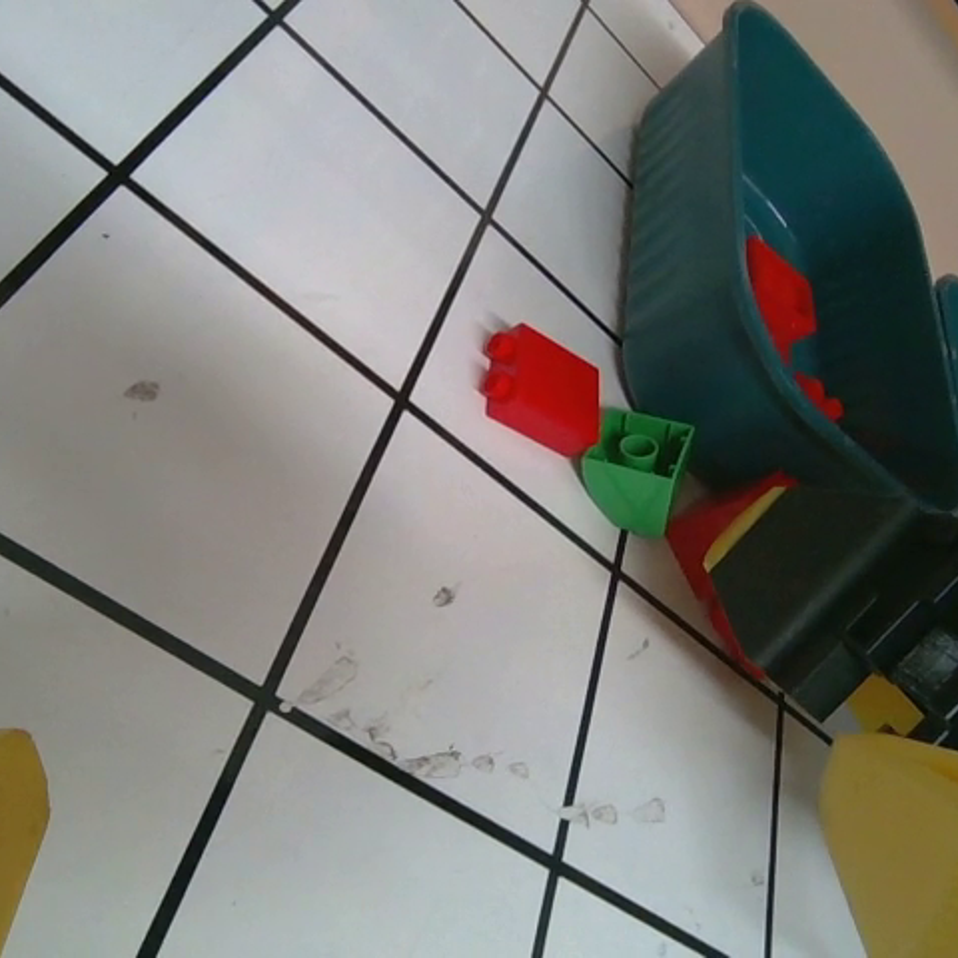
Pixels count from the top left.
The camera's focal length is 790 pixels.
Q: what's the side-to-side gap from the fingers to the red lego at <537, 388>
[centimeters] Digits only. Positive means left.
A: -4
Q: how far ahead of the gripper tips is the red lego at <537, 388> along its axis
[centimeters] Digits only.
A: 18
